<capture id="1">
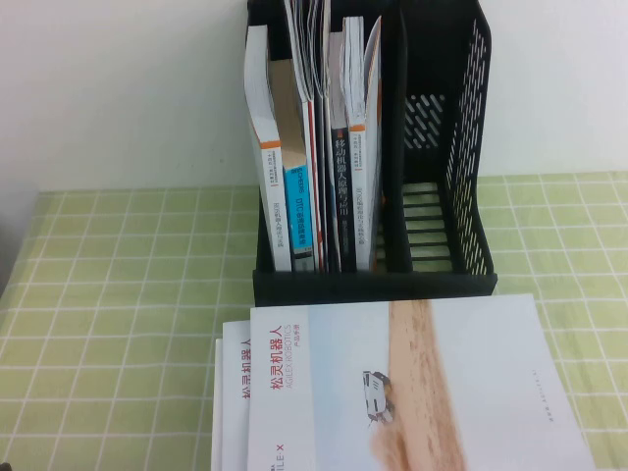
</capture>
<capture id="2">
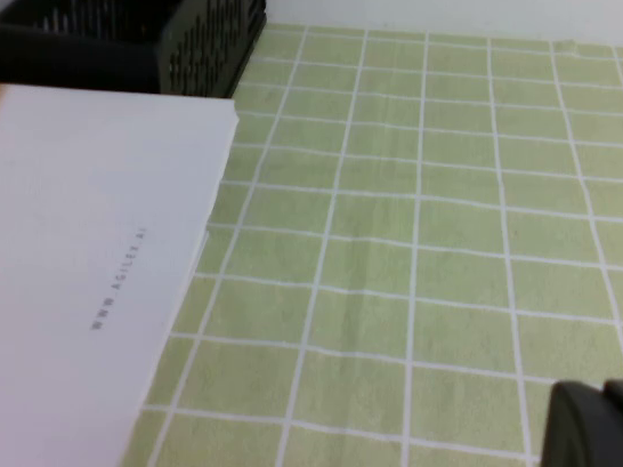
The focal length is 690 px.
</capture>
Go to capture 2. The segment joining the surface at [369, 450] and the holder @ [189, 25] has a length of 23.0 cm.
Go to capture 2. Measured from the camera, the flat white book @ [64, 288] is 23.8 cm away.
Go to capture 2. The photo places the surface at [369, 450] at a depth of 28.0 cm.
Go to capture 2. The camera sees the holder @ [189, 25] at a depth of 36.2 cm.
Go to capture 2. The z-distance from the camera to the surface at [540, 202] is 40.0 cm.
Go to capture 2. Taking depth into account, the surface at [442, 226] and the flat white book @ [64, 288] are 21.4 cm apart.
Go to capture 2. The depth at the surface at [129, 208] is 26.4 cm.
